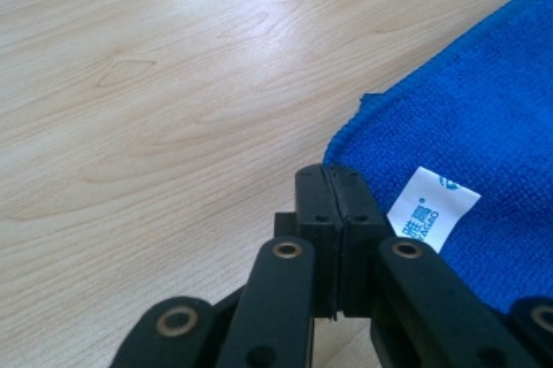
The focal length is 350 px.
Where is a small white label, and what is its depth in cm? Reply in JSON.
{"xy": [434, 202], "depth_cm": 12.1}
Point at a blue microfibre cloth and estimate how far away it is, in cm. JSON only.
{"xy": [507, 115], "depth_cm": 16.4}
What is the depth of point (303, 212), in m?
0.084
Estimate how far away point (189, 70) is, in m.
0.182
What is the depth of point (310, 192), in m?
0.093
